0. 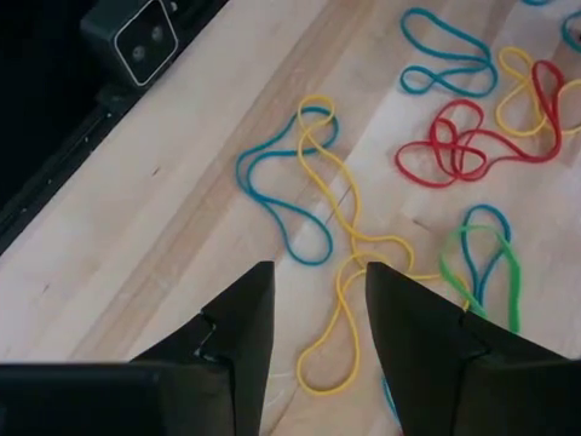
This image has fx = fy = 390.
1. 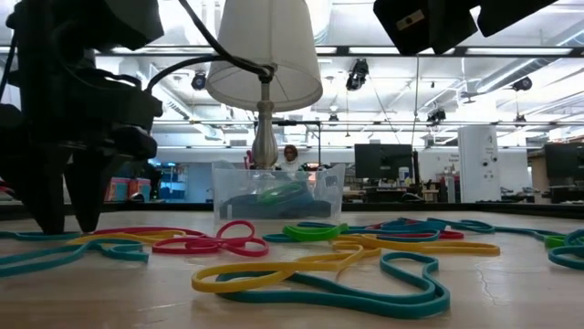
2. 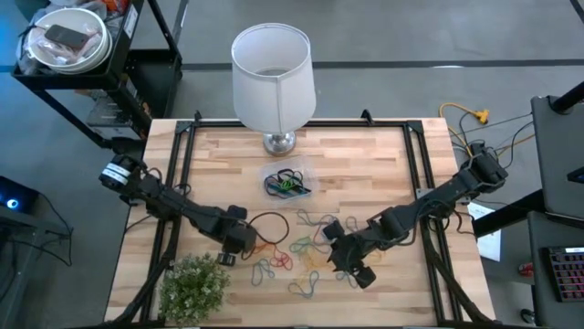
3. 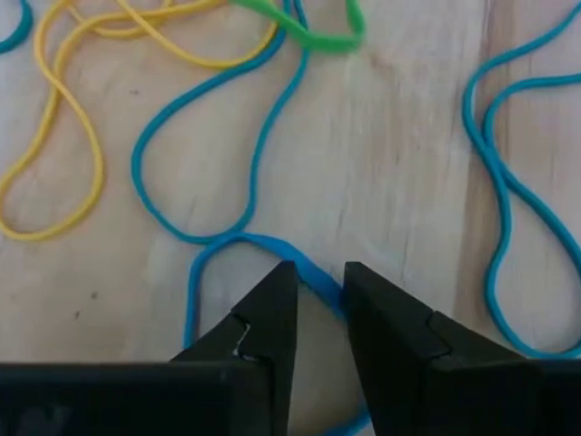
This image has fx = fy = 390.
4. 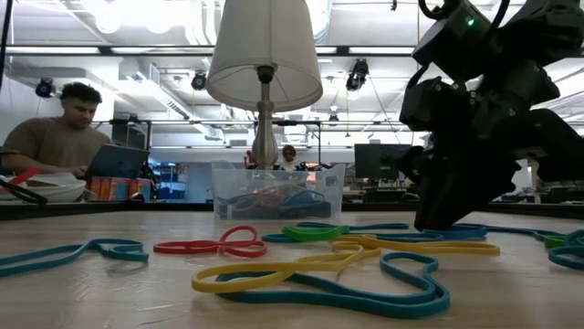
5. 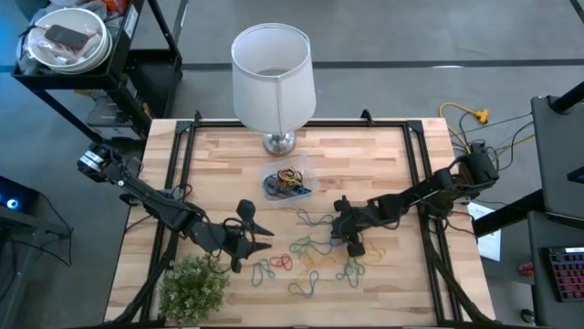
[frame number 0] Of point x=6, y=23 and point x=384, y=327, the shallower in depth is point x=384, y=327.
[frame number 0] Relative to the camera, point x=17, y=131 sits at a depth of 254 millimetres.
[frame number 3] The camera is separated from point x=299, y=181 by 119 millimetres.
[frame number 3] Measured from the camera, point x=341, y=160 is 121 millimetres away.
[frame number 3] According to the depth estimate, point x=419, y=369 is 63 millimetres from the camera.
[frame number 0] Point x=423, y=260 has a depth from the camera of 239 millimetres.
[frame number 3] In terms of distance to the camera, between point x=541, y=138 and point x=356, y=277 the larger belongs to point x=541, y=138.
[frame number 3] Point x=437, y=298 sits 109 millimetres from the camera.
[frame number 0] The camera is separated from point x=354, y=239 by 242 millimetres.
